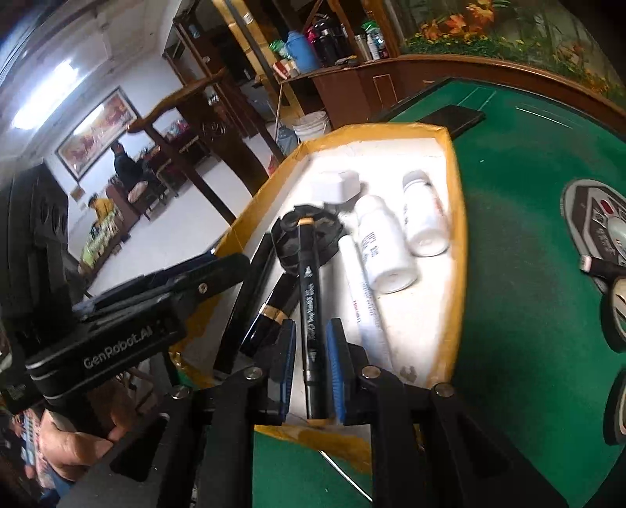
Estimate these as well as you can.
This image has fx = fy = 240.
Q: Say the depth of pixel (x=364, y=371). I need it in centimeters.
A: 8.0 cm
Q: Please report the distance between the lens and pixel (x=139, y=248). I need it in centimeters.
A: 251.4 cm
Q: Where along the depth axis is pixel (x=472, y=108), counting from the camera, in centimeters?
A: 28.6 cm
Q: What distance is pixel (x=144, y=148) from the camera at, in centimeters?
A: 266.9 cm
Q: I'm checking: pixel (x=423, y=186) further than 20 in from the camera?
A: no
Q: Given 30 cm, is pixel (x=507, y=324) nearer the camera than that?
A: yes
